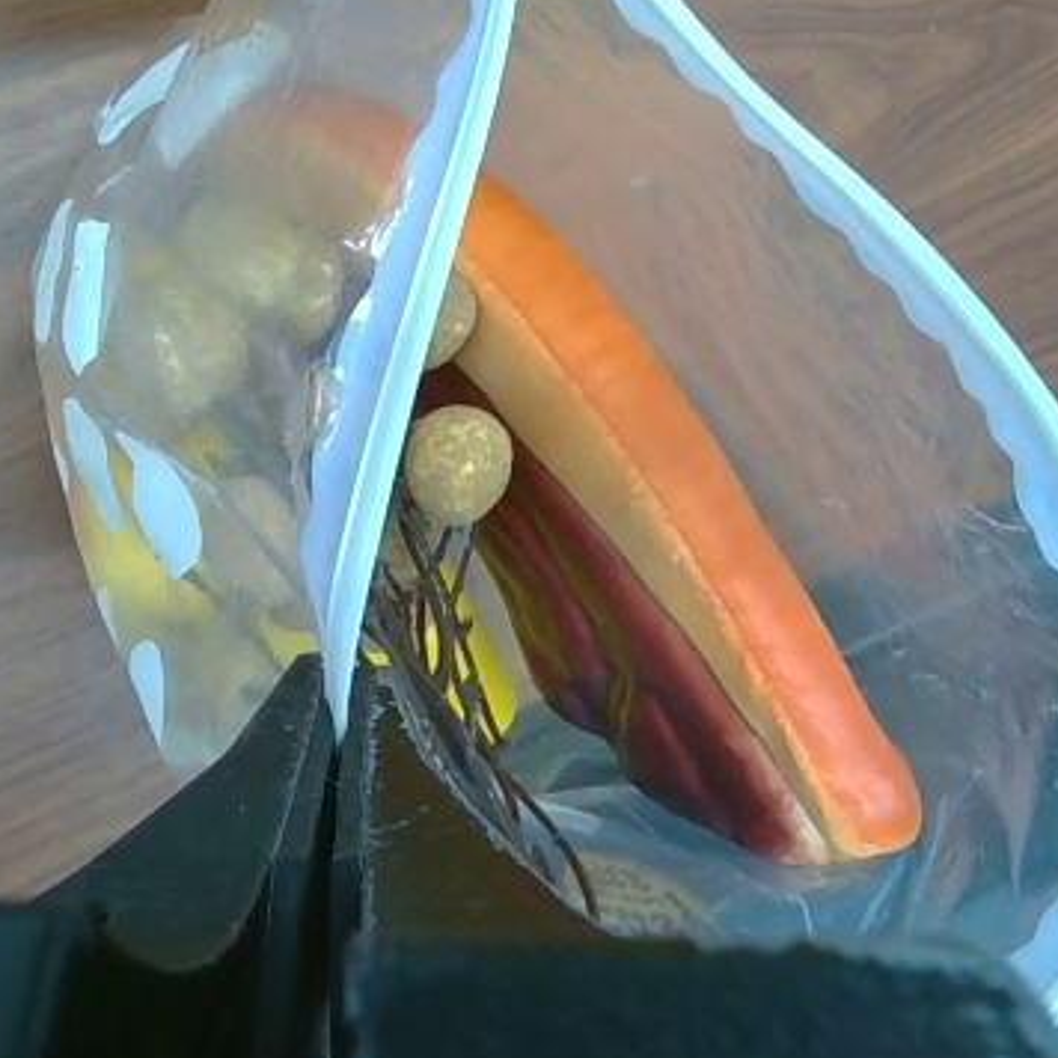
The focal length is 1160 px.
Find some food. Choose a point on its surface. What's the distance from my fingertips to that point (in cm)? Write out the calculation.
Where the fingertips would meet: at (347, 685), depth ≈ 14.8 cm
Food: at (673, 634), depth ≈ 23.8 cm
Forward = object depth - fingertip depth = 23.8 - 14.8 = 9.0 cm
Right of the fingertips ≈ 6.2 cm
Down from the fingertips ≈ 0.4 cm
Total distance = √(forward² + right² + down²) = √(9.0² + 6.2² + 0.4²) = 10.9 cm
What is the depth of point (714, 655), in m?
0.232
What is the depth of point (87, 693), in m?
0.350
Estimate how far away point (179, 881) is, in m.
0.082
